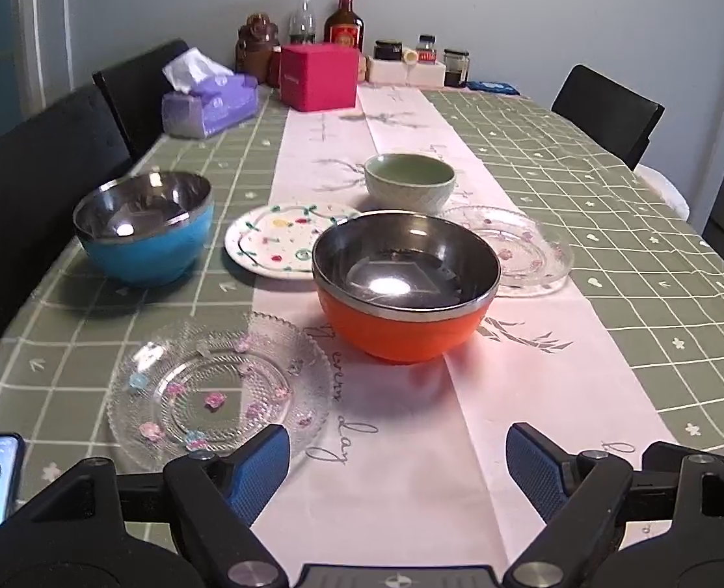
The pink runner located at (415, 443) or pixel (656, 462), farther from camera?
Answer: pink runner located at (415, 443)
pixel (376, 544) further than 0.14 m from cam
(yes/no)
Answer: yes
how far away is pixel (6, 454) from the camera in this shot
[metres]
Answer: 0.243
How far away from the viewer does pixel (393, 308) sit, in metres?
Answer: 0.283
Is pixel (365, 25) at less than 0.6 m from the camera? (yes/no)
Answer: no
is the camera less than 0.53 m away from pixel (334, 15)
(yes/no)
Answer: no
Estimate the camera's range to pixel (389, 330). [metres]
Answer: 0.294
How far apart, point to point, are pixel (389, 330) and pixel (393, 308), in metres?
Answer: 0.017
